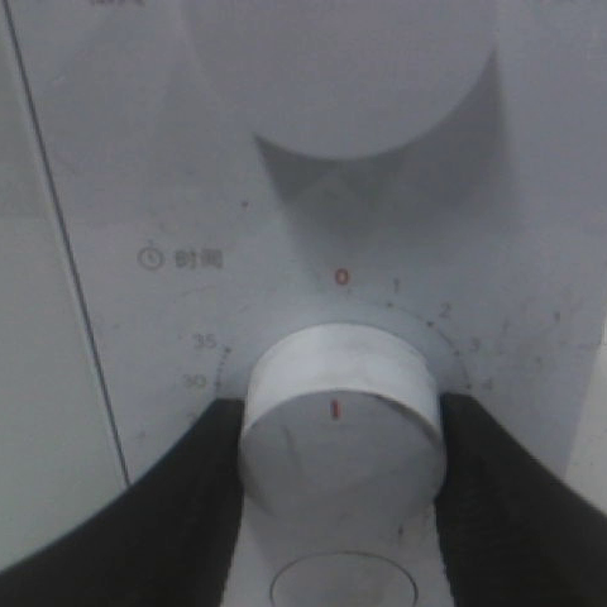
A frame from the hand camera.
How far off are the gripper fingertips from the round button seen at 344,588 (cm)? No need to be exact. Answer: 5
